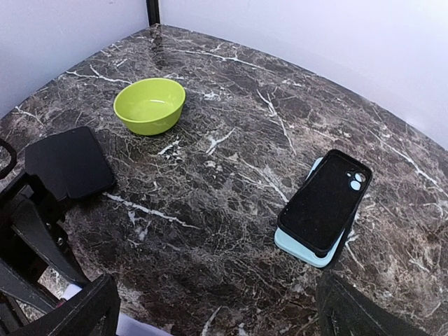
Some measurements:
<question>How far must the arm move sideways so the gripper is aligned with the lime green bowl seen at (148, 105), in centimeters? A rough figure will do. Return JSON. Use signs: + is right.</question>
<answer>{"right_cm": -12}</answer>
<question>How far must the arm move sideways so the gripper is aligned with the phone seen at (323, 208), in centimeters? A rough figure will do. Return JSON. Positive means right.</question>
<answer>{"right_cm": 13}</answer>
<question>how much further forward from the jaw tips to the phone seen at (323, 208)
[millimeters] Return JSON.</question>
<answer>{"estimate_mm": 164}</answer>
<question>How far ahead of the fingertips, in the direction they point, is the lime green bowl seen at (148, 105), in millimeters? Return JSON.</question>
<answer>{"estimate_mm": 339}</answer>
